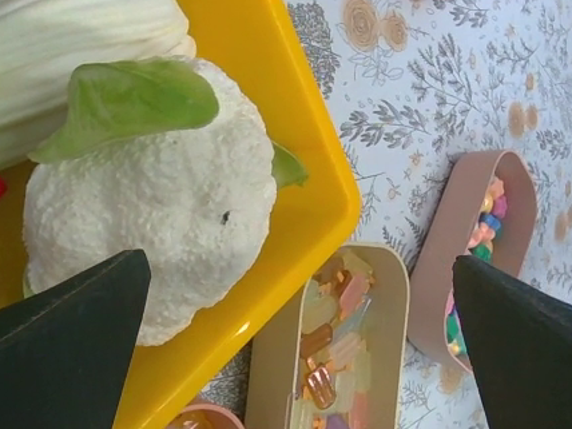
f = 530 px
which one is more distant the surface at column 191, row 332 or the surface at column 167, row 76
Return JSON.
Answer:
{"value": "surface at column 191, row 332"}
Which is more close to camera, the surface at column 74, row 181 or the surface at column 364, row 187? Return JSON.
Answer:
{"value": "surface at column 74, row 181"}
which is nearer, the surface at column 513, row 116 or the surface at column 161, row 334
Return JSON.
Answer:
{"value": "surface at column 161, row 334"}
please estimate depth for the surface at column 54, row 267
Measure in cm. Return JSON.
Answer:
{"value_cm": 18.0}
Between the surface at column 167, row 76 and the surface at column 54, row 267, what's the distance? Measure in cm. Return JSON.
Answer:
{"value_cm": 7.9}
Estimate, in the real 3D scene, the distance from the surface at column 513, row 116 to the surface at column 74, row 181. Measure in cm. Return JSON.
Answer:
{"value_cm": 48.9}
